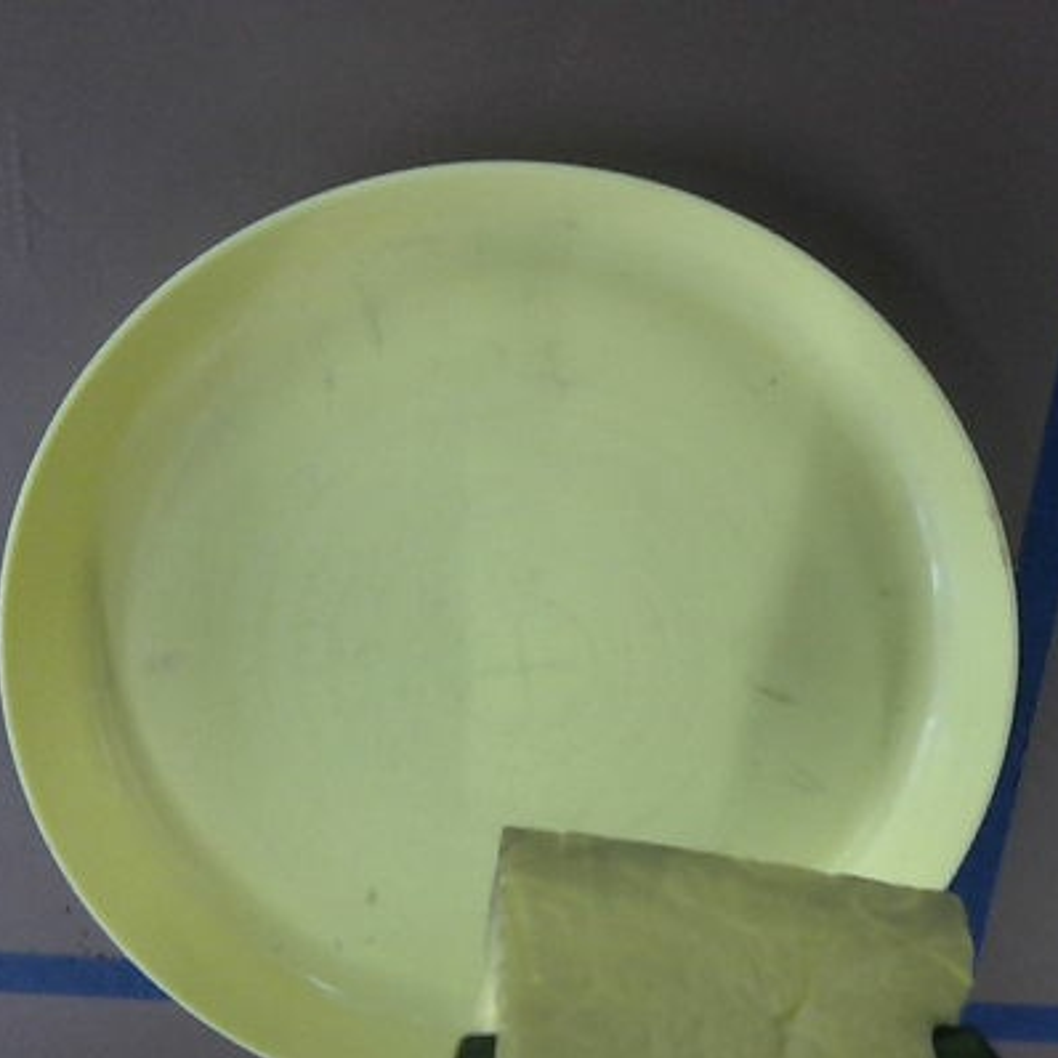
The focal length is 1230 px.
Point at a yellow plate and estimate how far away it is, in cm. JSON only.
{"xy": [503, 493], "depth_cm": 23.1}
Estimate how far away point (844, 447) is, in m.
0.227
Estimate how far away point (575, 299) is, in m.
0.219
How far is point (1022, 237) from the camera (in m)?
0.223
